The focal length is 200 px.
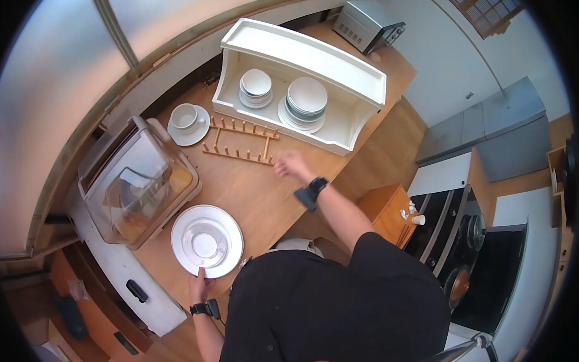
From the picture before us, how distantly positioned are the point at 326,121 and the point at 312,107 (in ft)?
0.417

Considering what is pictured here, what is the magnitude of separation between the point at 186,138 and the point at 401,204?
1335mm

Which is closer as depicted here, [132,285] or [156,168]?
[156,168]

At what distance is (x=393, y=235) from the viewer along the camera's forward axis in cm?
116.7

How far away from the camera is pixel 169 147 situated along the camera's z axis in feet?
1.530

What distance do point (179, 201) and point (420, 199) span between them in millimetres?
1714

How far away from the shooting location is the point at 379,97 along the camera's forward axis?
0.567 meters

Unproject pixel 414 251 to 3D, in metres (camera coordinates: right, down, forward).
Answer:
(0.922, 0.512, 1.156)

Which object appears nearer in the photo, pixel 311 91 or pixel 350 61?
pixel 350 61

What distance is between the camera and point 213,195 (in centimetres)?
65.3

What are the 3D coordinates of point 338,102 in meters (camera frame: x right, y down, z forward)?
(0.212, -0.337, 0.778)

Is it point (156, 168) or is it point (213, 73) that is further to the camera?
point (213, 73)

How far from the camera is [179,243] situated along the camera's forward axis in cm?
56.2

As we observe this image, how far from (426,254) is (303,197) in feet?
3.370

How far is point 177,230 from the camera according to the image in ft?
1.886

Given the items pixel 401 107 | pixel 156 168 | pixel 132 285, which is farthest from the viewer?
pixel 401 107

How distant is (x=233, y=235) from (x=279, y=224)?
168 mm

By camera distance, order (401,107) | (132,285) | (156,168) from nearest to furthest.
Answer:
1. (156,168)
2. (132,285)
3. (401,107)

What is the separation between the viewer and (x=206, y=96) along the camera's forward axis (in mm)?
696

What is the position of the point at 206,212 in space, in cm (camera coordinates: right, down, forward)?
(-28.1, 10.6, 61.2)

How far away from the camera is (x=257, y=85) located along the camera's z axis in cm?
62.3

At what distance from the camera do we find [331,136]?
757 mm

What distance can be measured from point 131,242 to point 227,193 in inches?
15.09
